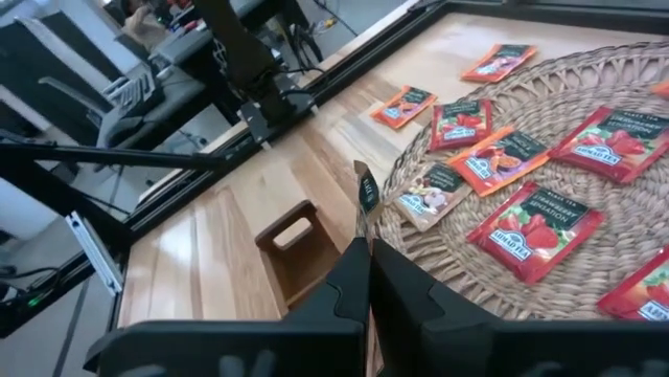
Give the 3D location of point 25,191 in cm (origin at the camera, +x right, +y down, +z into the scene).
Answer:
(-45.7, 0.0, 49.7)

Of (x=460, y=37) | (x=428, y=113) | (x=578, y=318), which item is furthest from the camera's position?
(x=460, y=37)

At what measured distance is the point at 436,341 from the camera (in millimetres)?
53

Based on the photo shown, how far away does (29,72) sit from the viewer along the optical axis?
262.7 centimetres

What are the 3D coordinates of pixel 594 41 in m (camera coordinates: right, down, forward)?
(0.296, -0.171, 0.385)

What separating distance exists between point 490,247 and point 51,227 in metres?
3.867

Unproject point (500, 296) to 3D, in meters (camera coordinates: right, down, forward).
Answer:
(0.122, 0.078, 0.251)

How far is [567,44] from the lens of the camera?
405 mm

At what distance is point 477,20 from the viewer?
544 mm

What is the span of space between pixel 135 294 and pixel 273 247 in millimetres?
287

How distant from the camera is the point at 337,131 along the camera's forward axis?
1.717 ft

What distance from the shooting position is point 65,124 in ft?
9.070

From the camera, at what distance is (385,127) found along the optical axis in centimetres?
47.2

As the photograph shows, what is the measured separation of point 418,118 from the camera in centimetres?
45.0

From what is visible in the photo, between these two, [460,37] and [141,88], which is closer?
[460,37]

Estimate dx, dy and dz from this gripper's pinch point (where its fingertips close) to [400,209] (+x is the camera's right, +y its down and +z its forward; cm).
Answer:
(5.5, 0.1, 23.4)

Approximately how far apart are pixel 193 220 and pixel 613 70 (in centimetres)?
58.1

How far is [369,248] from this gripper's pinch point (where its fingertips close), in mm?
12

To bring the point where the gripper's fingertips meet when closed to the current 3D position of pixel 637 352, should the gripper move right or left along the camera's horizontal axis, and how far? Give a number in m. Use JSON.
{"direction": "right", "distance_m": 0.022}

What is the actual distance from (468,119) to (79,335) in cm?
238.0

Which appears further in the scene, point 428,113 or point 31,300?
point 31,300

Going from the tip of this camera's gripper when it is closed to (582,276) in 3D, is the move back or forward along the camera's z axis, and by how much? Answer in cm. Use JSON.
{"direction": "forward", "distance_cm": 12.3}

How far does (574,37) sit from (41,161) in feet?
2.481

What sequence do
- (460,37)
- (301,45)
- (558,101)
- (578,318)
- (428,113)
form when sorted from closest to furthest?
1. (578,318)
2. (558,101)
3. (428,113)
4. (460,37)
5. (301,45)

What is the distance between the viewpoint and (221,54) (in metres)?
0.513

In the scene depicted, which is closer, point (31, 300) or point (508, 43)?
point (508, 43)

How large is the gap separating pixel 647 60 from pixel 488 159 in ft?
0.599
